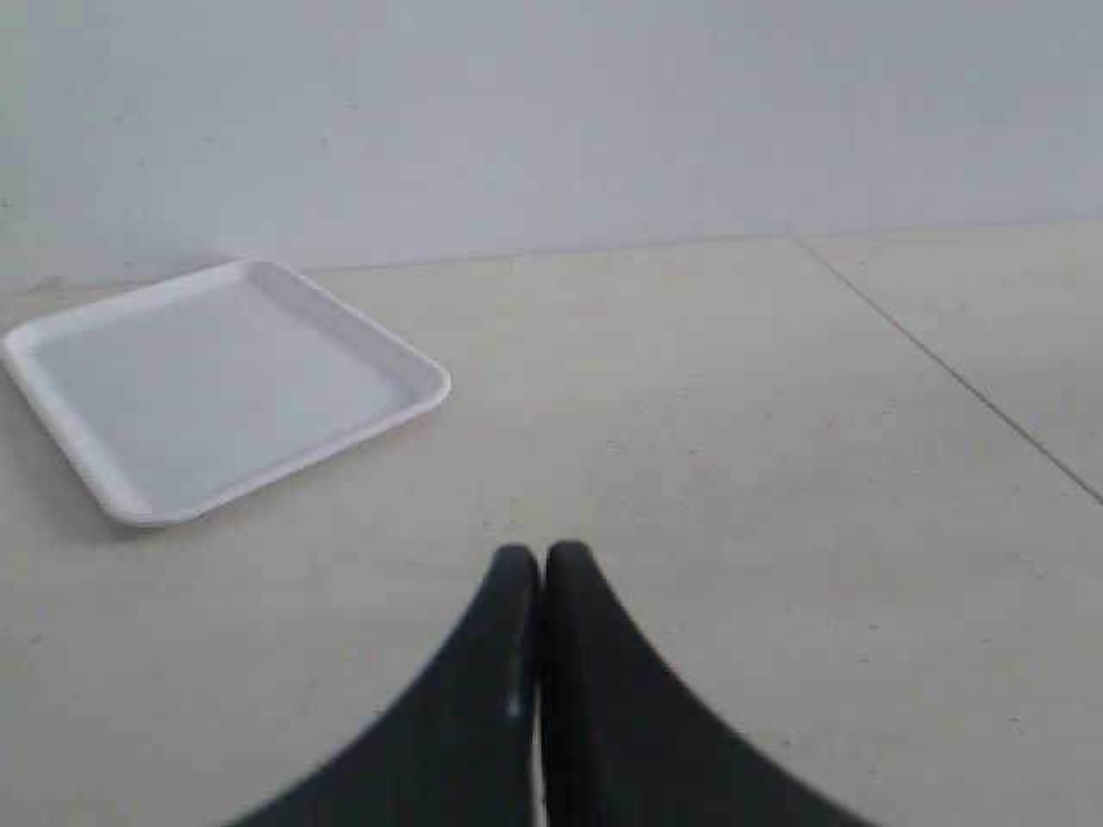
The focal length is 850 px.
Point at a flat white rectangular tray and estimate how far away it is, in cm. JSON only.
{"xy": [209, 386], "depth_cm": 51.7}
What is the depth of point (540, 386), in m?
0.52
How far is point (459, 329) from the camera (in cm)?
58.8
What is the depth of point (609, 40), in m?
0.61
